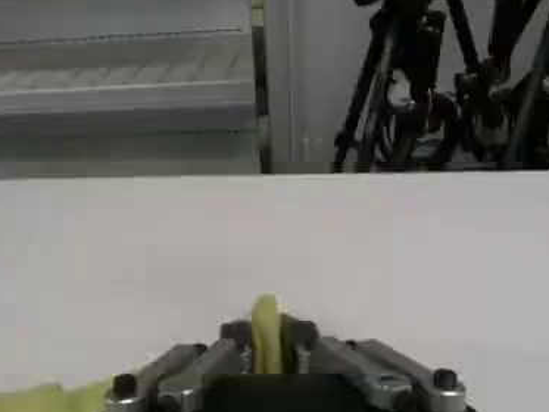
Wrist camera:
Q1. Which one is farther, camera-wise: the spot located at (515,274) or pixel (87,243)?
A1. pixel (87,243)

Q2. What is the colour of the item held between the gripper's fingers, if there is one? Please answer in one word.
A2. Yellow

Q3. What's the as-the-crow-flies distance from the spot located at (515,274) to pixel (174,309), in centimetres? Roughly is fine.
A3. 18 centimetres

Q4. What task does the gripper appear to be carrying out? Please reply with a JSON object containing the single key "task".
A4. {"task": "grasping or moving a soft-looking item at a white surface"}

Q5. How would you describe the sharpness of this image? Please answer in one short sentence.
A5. The image is somewhat blurry and lacks fine detail.

